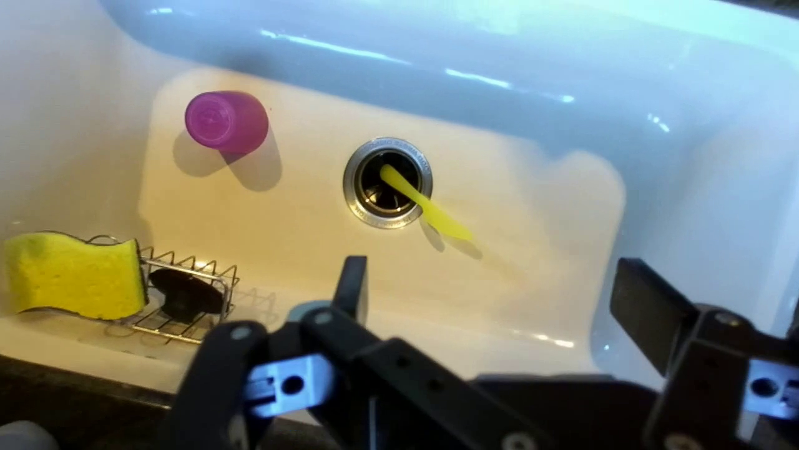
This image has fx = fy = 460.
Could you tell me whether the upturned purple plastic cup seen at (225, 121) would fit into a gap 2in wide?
no
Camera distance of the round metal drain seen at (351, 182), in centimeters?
57.9cm
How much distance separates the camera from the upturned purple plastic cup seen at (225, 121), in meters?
0.477m
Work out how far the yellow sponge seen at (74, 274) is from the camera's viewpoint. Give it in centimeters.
42.3cm
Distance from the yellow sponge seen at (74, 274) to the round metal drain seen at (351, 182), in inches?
11.9in
